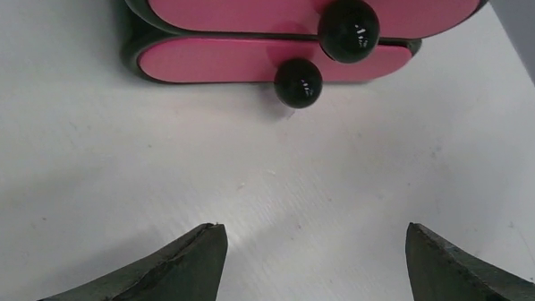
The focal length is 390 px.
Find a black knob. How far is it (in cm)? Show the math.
Position in the image: (347, 28)
Endpoints: (325, 53), (370, 8)
Apparent span = √((370 - 325)² + (53 - 8)²) = 64 px
Actual span ≈ 3.0 cm
Distance from the camera = focal length · actual span / apparent span = 390 · 3.0 / 64 = 18.3 cm
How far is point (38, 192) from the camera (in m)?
0.194
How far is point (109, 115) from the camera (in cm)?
21.7
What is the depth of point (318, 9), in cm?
18.8
